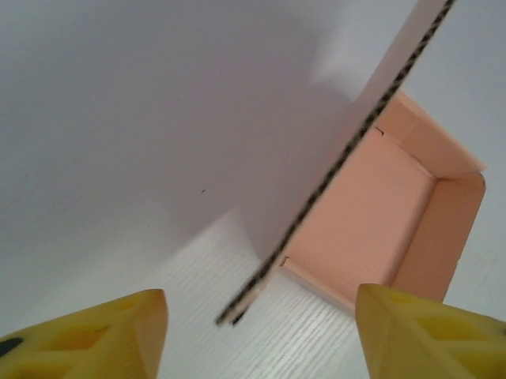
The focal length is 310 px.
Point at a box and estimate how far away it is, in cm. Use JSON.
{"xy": [390, 223], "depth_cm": 25.3}
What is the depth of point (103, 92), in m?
0.203
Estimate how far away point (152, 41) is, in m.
0.217
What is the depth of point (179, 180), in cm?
20.9
